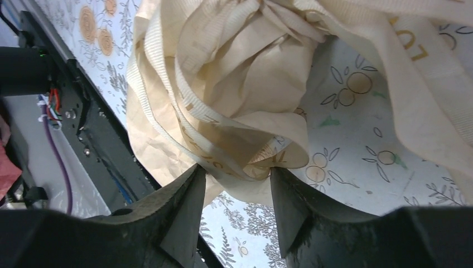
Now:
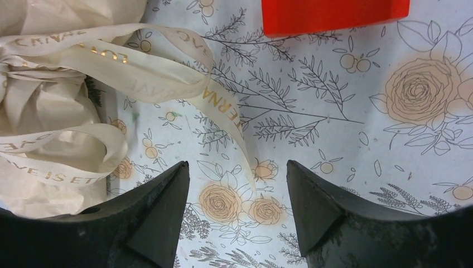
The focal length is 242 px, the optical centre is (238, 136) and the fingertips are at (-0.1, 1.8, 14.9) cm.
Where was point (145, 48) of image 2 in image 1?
[450, 43]
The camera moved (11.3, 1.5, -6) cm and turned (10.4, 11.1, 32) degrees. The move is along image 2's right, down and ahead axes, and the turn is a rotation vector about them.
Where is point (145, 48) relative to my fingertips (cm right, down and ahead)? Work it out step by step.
Same point in image 1: (450, 43)
Lens distortion: small
With the camera's turn undone = (450, 43) rotated by (-10.4, -11.1, -32) degrees = (315, 28)
Parallax in x = 315 - 145 = 170 px
Pixels from centre = 315 - 238 = 77 px
Depth = (focal length * move right - pixels from centre * move ahead) / parallax = (242 * 11.3 - 77 * (-6)) / 170 = (2734.6 - (-462)) / 170 = 3196.6 / 170 = 18.8 cm
Right of the camera = (x - centre x) * depth / focal length = (145 - 238) * 18.8 / 242 = -7.2 cm
Down from the camera = (y - centre y) * depth / focal length = (48 - 136) * 18.8 / 242 = -6.8 cm
Offset = (right, down, depth) - fingertips = (-7.2, -6.8, 18.8) - (-0.1, 1.8, 14.9) = (-7.1, -8.6, 3.9) cm
Between the fingers? no
